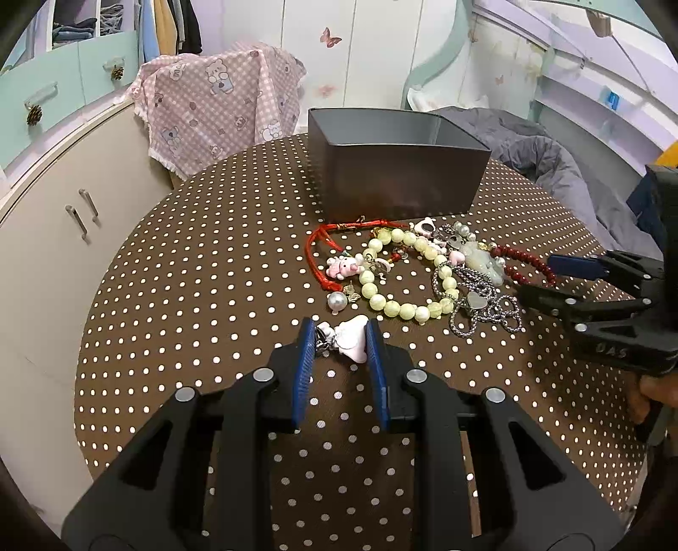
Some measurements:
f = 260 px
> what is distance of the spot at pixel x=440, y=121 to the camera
approximately 9.3 in
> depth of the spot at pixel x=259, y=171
approximately 10.0 in
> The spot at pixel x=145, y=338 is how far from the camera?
approximately 4.8 in
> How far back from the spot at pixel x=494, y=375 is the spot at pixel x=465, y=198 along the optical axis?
approximately 3.6 in
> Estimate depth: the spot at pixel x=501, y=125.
approximately 44.2 in
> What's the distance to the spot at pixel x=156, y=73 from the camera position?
approximately 21.6 in
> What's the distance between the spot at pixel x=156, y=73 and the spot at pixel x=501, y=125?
approximately 65.1 in
